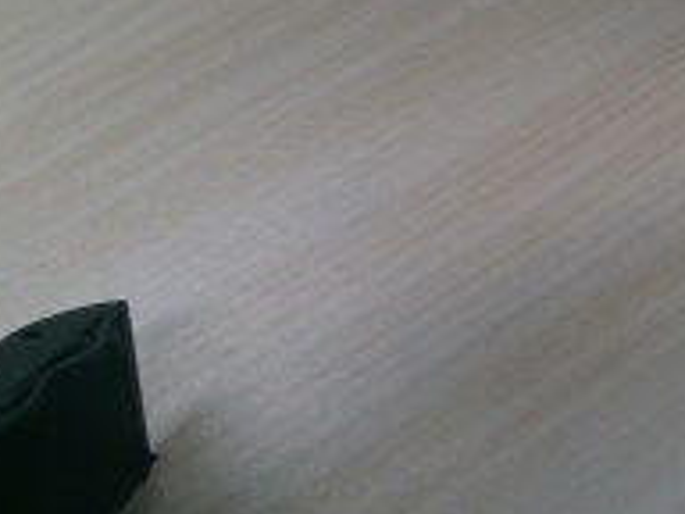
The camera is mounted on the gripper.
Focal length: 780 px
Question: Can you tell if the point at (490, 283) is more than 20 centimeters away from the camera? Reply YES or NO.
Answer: NO

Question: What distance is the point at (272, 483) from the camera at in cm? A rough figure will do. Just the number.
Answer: 10

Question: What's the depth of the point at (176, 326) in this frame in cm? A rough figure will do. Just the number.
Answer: 11

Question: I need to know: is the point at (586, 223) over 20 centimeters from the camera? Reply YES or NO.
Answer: NO

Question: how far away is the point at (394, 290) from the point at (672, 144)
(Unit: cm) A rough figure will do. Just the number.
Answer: 5

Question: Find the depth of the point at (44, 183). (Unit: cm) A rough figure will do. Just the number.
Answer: 13

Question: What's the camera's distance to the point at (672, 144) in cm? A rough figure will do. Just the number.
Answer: 12

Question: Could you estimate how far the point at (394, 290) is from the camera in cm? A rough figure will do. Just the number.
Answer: 11

